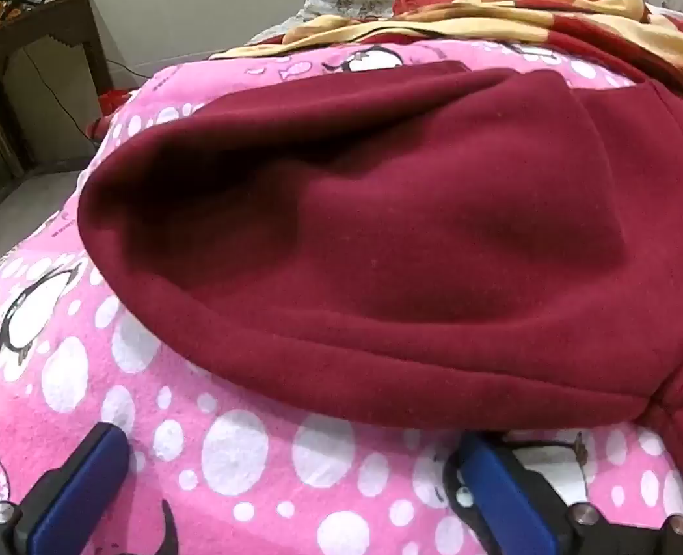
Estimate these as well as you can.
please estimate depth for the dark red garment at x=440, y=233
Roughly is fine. 4 in
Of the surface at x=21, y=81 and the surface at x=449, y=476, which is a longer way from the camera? the surface at x=21, y=81
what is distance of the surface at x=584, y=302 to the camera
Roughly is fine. 4 in
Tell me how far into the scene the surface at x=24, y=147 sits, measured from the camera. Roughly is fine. 61 in
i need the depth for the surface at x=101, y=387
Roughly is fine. 4 in
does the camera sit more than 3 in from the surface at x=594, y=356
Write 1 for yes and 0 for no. 1
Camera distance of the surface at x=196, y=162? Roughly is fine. 5 in
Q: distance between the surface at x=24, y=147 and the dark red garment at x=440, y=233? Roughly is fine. 92 in
